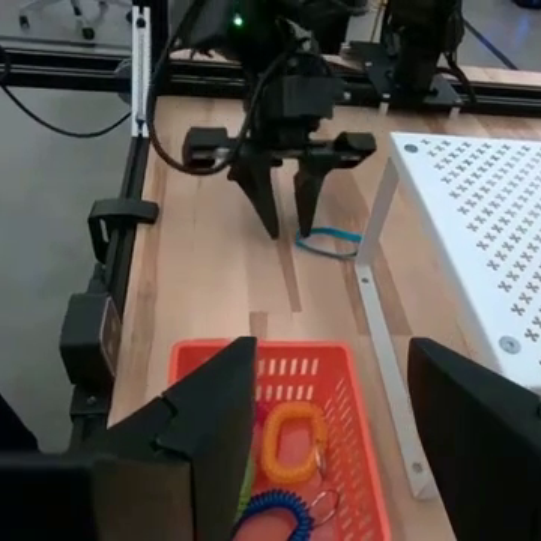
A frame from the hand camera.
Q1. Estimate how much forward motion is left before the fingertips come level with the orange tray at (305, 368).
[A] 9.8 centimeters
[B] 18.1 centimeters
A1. B

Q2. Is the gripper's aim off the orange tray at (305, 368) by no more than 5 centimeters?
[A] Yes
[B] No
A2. B

